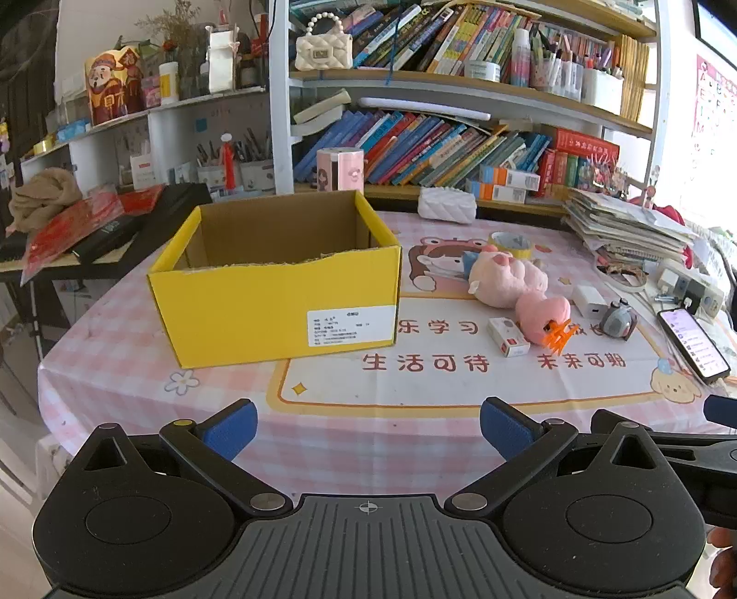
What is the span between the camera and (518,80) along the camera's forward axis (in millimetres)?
597

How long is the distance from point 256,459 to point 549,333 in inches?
13.46

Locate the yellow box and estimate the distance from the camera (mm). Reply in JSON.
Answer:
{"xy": [277, 281], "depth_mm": 295}

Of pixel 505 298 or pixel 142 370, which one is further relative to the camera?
pixel 505 298

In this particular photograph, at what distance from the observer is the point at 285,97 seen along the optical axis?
0.62 meters

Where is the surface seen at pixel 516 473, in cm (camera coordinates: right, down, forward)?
(3.3, 3.5, 6.8)

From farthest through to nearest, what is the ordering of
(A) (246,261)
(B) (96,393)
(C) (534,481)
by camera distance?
(A) (246,261), (B) (96,393), (C) (534,481)

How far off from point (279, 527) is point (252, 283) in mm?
259

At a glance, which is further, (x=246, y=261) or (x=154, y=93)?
(x=154, y=93)

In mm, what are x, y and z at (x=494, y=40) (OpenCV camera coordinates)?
(291, -649, 570)

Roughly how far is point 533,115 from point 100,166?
145.0 centimetres

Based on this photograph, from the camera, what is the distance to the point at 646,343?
38.1 cm

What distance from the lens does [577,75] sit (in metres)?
0.52

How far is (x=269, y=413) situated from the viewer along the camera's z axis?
0.29 m

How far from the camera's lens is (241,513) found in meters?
0.06

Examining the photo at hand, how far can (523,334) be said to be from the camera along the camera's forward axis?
0.38m

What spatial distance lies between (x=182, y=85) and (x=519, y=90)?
0.87m

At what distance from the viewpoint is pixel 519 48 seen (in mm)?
548
